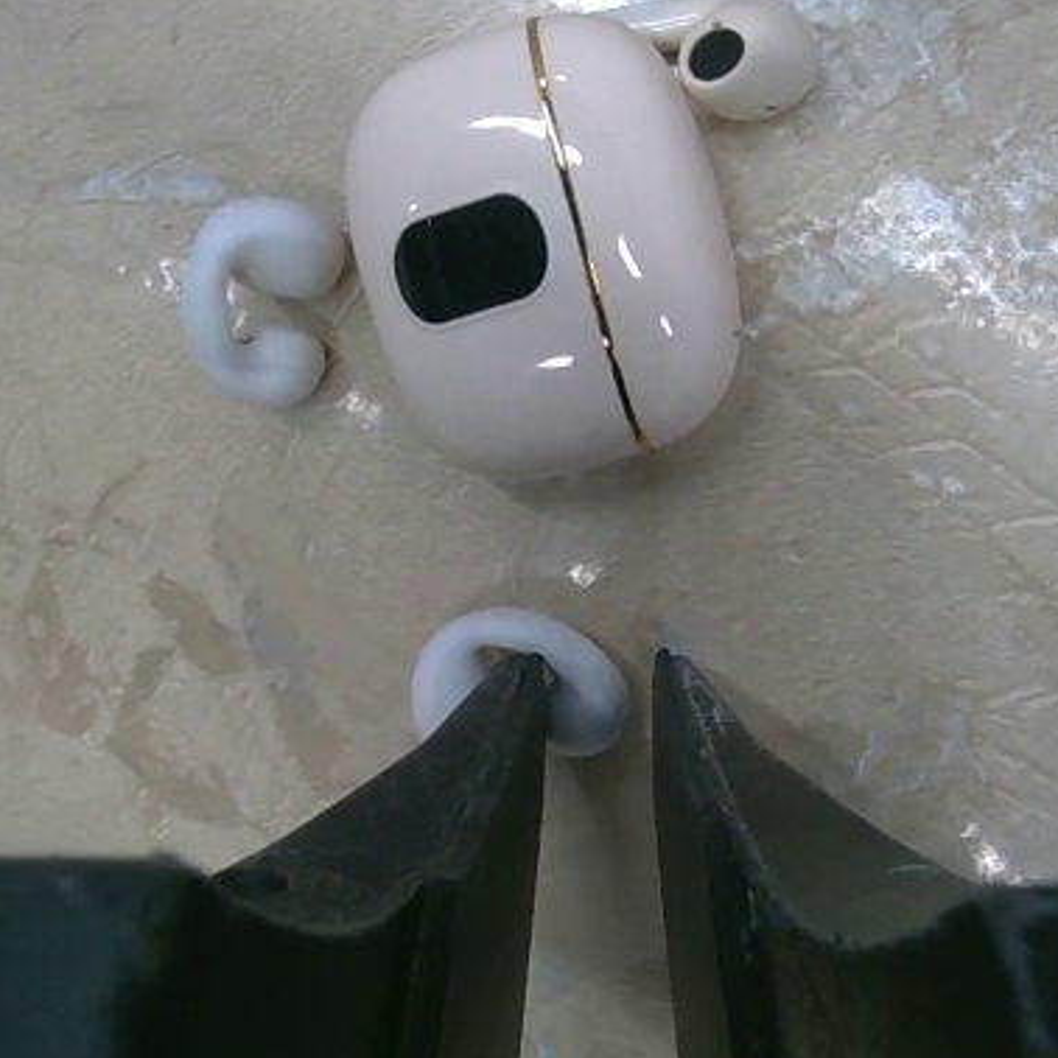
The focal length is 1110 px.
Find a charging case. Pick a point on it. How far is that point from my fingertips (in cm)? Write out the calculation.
Where the fingertips would meet: pixel (591, 678), depth ≈ 14.9 cm
Charging case: pixel (538, 233), depth ≈ 12.6 cm
Ahead = object depth − fingertip depth = 12.6 − 14.9 = -2.3 cm
Right of the fingertips ≈ -0.6 cm
Down from the fingertips ≈ -5.3 cm
Total distance = √(ahead² + right² + down²) = √((-2.3)² + (-0.6)² + (-5.3)²) = 5.8 cm
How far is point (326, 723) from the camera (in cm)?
16.6
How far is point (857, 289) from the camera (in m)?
0.14
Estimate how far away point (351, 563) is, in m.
0.16
